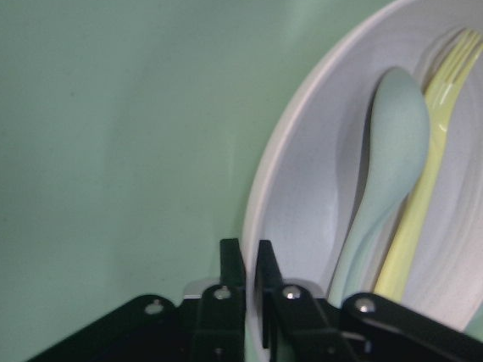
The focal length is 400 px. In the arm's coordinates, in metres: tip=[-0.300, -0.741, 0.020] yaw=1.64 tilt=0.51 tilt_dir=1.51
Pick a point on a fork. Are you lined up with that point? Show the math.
Fork: pixel (442, 91)
Where the gripper would land: (228, 250)
Gap right in the image ≈ 0.114 m
Gap up in the image ≈ 0.063 m
Image right, in the arm's axes = (cos(yaw), sin(yaw)) = (cos(1.64), sin(1.64)) = (-0.069, 0.998)
Image up, in the arm's axes = (-sin(yaw), cos(yaw)) = (-0.998, -0.069)
Move = gap right * image right + gap up * image up = 0.114 * (-0.069, 0.998) + 0.063 * (-0.998, -0.069) = (-0.071, 0.109) m
Goal = tip + move = (-0.300, -0.741) + (-0.071, 0.109) = (-0.371, -0.632) m
Distance to move = sqrt((-0.071)^2 + 0.109^2) = 0.130 m
Lined up (within 0.02 m)? 0.130 >= 0.02, so no
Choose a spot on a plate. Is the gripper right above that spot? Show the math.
Plate: pixel (305, 193)
Where the gripper would land: (228, 250)
Gap right in the image ≈ 0.034 m
Gap up in the image ≈ 0.023 m
Image right, in the arm's axes = (cos(yaw), sin(yaw)) = (cos(1.64), sin(1.64)) = (-0.069, 0.998)
Image up, in the arm's axes = (-sin(yaw), cos(yaw)) = (-0.998, -0.069)
Move = gap right * image right + gap up * image up = 0.034 * (-0.069, 0.998) + 0.023 * (-0.998, -0.069) = (-0.025, 0.032) m
Goal = tip + move = (-0.300, -0.741) + (-0.025, 0.032) = (-0.325, -0.709) m
Distance to move = sqrt((-0.025)^2 + 0.032^2) = 0.041 m
Lined up (within 0.02 m)? 0.041 >= 0.02, so no
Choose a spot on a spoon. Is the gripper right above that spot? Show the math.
Spoon: pixel (399, 119)
Where the gripper would land: (228, 250)
Gap right in the image ≈ 0.077 m
Gap up in the image ≈ 0.053 m
Image right, in the arm's axes = (cos(yaw), sin(yaw)) = (cos(1.64), sin(1.64)) = (-0.069, 0.998)
Image up, in the arm's axes = (-sin(yaw), cos(yaw)) = (-0.998, -0.069)
Move = gap right * image right + gap up * image up = 0.077 * (-0.069, 0.998) + 0.053 * (-0.998, -0.069) = (-0.058, 0.073) m
Goal = tip + move = (-0.300, -0.741) + (-0.058, 0.073) = (-0.358, -0.668) m
Distance to move = sqrt((-0.058)^2 + 0.073^2) = 0.093 m
Lined up (within 0.02 m)? 0.093 >= 0.02, so no
